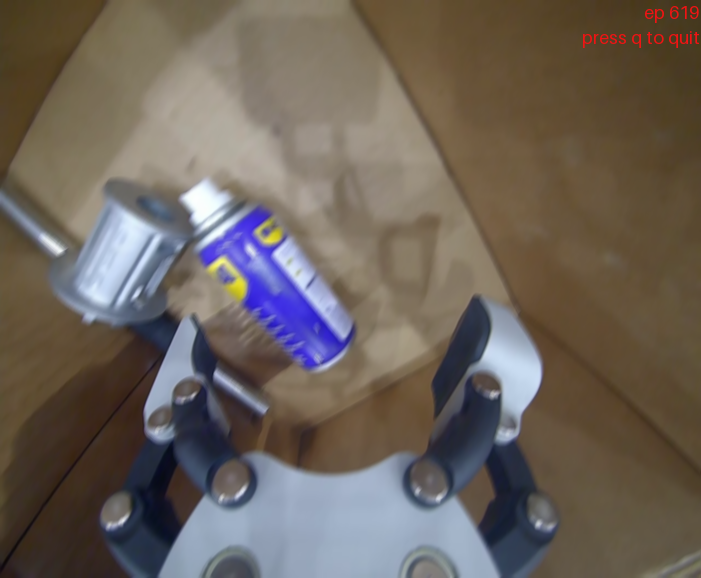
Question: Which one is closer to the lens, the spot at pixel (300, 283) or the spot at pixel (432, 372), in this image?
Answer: The spot at pixel (300, 283).

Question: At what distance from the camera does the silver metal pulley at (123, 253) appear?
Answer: 12.4cm.

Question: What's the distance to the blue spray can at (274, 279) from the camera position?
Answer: 13.3cm.

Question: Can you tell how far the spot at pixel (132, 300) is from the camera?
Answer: 14.2cm.

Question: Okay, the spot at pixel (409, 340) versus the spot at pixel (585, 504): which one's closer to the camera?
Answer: The spot at pixel (585, 504).

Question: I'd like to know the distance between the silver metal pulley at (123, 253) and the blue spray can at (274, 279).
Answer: 7.3cm.

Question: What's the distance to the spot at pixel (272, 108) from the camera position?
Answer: 13.1cm.

